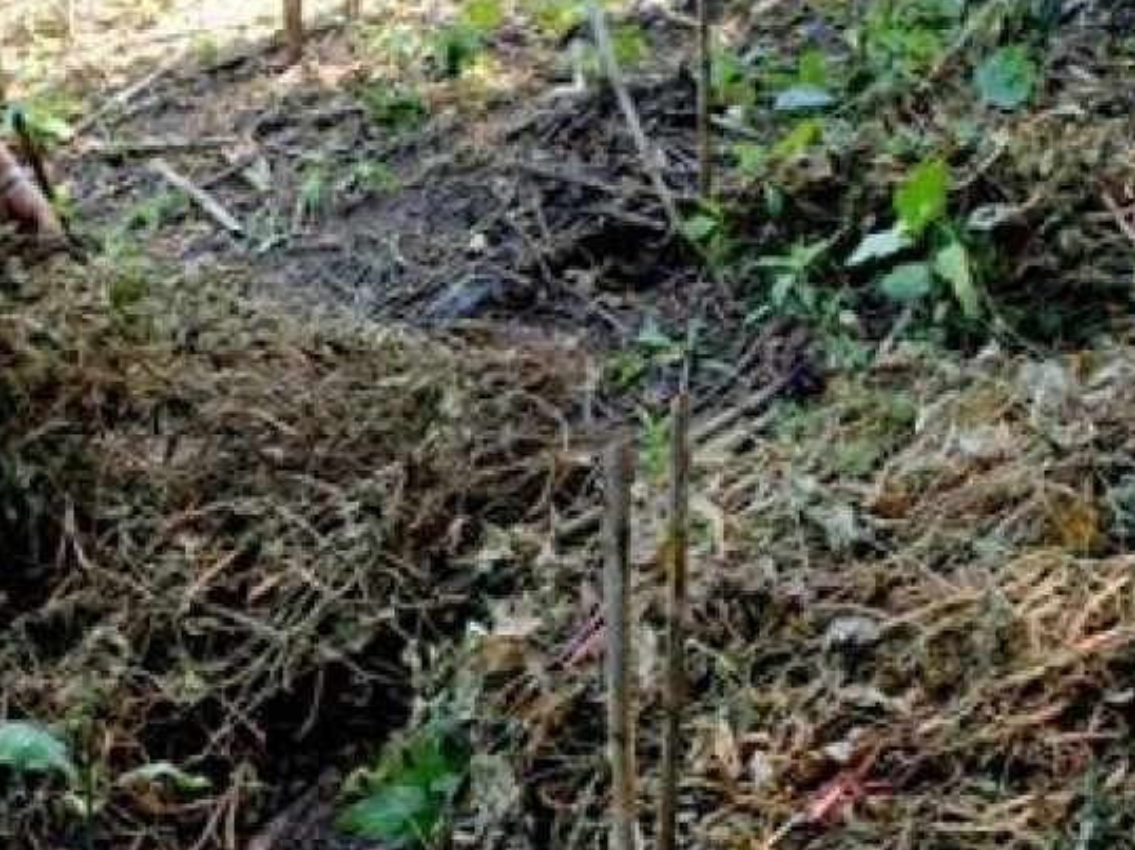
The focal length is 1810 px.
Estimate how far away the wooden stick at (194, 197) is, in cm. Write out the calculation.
Endpoints: (153, 160), (245, 235)
Real span ≈ 29.1 cm
Span in the image = √((245 - 153)² + (235 - 160)²) = 119 px
Distance from the camera = focal length × real span / span in the image = 1810 × 29.1 / 119 = 442.6 cm
